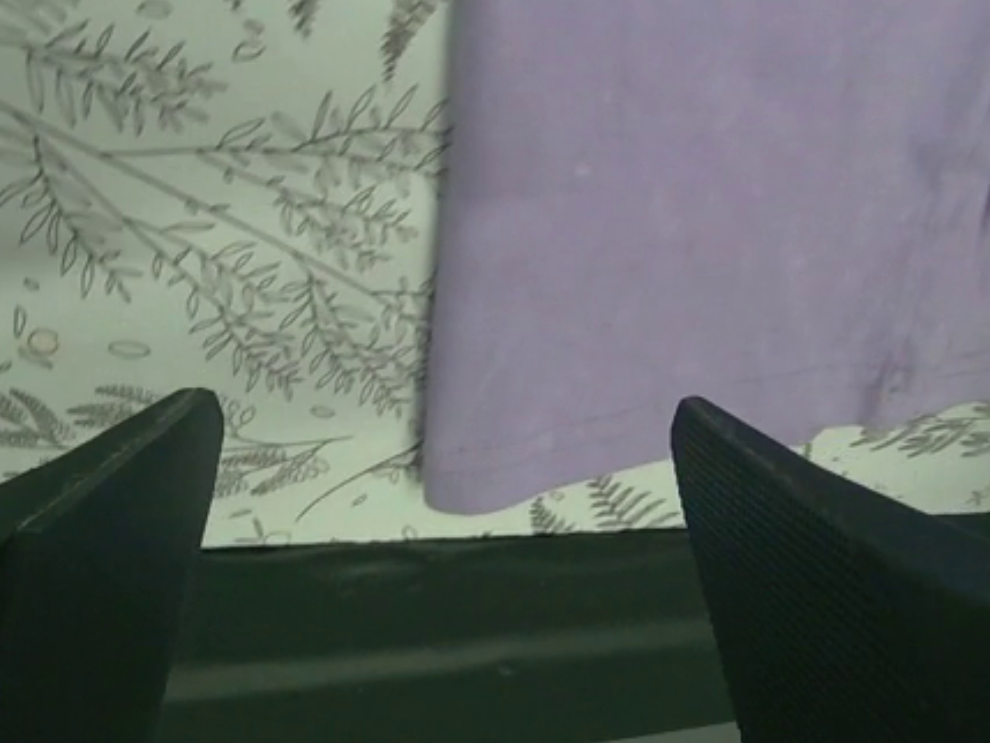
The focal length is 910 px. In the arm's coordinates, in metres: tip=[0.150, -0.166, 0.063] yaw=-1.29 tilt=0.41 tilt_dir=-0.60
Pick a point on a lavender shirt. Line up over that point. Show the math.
Lavender shirt: at (829, 35)
Going straight down, the gripper lands at: (361, 252)
Offset right in the image ≈ 0.102 m
Offset up in the image ≈ 0.037 m
Image right, in the arm's axes = (cos(yaw), sin(yaw)) = (cos(-1.29), sin(-1.29)) = (0.277, -0.961)
Image up, in the arm's axes = (-sin(yaw), cos(yaw)) = (0.961, 0.277)
Move = offset right * image right + offset up * image up = 0.102 * (0.277, -0.961) + 0.037 * (0.961, 0.277) = (0.064, -0.088) m
Target = tip + move = (0.150, -0.166) + (0.064, -0.088) = (0.214, -0.254) m
Length of the move = sqrt(0.064^2 + (-0.088)^2) = 0.109 m
Already lined up (within 0.02 m)? 0.109 >= 0.02, so no
